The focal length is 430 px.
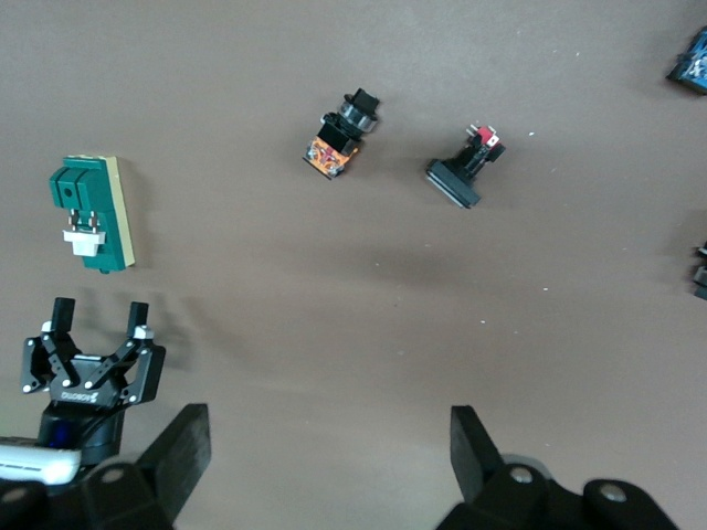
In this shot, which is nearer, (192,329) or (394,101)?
(394,101)

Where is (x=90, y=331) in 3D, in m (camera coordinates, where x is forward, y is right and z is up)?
(0.541, -0.340, -0.083)

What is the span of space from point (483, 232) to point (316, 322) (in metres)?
0.20

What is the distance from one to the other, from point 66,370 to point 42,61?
1.009ft

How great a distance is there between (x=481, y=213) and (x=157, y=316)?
15.25 inches

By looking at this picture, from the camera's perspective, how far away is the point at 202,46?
1.258ft

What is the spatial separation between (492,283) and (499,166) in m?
0.11

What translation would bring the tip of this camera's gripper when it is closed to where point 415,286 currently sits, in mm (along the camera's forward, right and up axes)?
(268, 71, 40)

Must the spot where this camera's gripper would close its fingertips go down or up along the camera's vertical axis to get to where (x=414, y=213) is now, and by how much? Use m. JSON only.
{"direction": "up", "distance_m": 0.110}

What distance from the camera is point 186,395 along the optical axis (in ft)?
1.81

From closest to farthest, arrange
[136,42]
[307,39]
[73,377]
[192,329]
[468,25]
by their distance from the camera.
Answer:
1. [468,25]
2. [307,39]
3. [136,42]
4. [73,377]
5. [192,329]

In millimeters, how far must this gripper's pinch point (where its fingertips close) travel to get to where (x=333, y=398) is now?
356

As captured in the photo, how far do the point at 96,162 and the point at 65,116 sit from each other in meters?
0.07

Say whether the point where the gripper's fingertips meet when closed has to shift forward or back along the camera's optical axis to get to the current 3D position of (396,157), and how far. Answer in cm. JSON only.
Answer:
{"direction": "forward", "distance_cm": 22.4}

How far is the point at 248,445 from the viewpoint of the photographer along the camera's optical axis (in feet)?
1.85

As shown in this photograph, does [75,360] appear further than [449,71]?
Yes

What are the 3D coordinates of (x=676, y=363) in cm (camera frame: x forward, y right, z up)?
(41.0, 31.0, -9.4)

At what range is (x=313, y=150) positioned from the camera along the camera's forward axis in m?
0.37

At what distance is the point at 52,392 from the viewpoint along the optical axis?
428 millimetres

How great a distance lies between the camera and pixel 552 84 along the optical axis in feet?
1.12

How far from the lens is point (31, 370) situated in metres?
0.43

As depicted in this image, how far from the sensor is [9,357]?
1.925ft

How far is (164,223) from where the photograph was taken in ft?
1.51

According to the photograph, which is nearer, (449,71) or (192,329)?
(449,71)

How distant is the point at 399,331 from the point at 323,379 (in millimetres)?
113

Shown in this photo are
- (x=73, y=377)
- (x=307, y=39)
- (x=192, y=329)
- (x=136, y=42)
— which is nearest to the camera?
(x=307, y=39)

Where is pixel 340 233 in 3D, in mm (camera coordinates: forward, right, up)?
(426, -16, 33)
